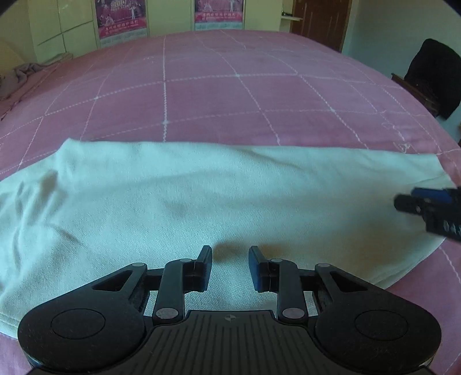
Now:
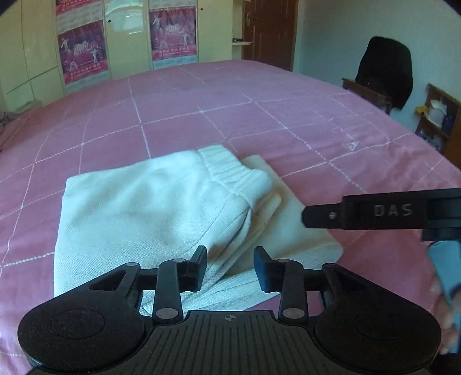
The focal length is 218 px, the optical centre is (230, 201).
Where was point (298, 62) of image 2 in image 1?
[348, 48]
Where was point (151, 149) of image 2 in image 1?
[170, 111]
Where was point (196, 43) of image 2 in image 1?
[242, 10]
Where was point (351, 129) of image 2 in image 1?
[403, 128]
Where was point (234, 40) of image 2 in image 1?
[283, 14]
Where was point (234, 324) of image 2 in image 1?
on the gripper
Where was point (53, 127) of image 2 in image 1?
[74, 79]
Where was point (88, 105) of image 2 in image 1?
[115, 59]
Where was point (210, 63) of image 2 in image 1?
[255, 31]
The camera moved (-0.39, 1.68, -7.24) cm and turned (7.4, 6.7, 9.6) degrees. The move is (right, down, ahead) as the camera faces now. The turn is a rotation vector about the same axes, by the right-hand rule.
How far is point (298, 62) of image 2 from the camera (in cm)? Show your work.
Match in image 1: (348, 48)
Lens distortion: too large to triangulate
Estimated depth: about 247.6 cm
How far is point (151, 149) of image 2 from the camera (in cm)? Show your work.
Match in image 1: (170, 111)
Lens distortion: too large to triangulate
Estimated depth: about 40.5 cm
